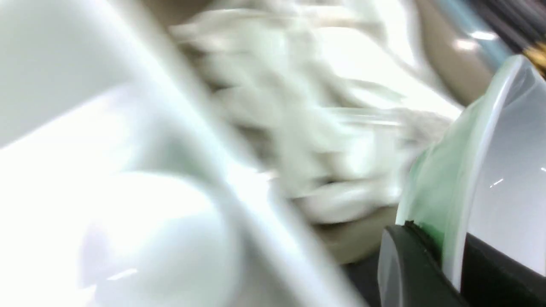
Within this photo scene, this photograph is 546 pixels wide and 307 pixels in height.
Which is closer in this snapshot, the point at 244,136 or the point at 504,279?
the point at 504,279

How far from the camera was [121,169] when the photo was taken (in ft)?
1.245

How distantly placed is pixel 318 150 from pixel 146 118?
17.5 centimetres

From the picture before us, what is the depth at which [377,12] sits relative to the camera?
1.190 ft

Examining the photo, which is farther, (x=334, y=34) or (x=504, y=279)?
(x=334, y=34)

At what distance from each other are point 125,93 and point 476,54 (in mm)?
333

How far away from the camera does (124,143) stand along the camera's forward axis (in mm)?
381

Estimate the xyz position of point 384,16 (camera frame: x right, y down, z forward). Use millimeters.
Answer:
(102, -133, 361)

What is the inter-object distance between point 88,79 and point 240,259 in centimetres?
23.3

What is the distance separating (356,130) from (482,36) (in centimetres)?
15.0

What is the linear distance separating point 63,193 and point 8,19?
0.601ft

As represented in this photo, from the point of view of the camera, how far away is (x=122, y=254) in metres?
0.303

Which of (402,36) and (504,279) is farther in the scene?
(402,36)

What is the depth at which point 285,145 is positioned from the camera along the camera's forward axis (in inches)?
12.86

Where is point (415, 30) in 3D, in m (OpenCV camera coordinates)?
(0.132, -0.120, 0.363)

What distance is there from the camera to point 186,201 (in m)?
0.309

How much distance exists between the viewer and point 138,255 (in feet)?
0.999

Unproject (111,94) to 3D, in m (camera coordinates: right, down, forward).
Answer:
(-0.162, -0.064, 0.386)

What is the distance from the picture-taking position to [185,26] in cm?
34.3

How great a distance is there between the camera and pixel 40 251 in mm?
366

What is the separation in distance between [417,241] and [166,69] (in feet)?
0.901
